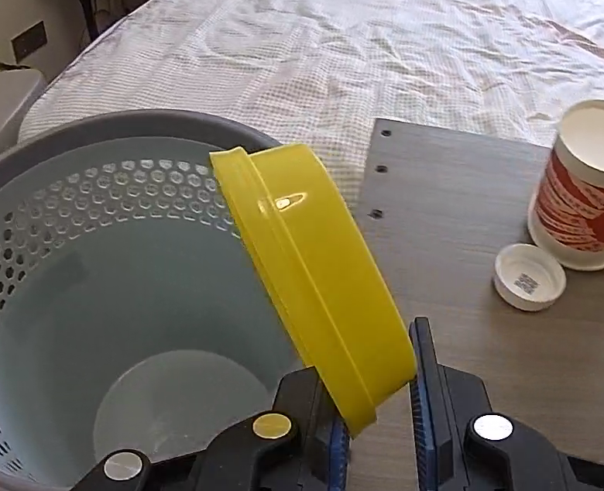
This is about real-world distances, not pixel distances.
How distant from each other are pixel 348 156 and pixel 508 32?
48.1cm

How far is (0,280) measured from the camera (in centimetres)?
29.7

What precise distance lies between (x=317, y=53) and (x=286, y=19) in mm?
132

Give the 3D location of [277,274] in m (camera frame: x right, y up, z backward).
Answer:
(-0.004, -0.005, -0.080)

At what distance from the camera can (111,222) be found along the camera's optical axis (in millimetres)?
361

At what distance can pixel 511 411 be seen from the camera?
0.198 meters

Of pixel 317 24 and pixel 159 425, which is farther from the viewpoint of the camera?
pixel 317 24

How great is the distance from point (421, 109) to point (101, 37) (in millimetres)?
573

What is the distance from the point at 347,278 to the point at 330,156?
40.5 centimetres

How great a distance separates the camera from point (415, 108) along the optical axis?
0.541 meters

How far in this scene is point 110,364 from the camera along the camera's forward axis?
1.421 ft

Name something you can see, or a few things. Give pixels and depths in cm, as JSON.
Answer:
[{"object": "yellow lid", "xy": [315, 272], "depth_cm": 8.3}]

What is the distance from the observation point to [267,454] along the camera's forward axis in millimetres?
76

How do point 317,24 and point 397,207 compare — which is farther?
point 317,24

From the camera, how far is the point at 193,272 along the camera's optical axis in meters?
0.396

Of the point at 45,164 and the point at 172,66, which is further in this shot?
the point at 172,66

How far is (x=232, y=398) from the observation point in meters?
0.425

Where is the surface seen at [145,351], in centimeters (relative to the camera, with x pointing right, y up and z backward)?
(-15.9, -10.6, -45.2)
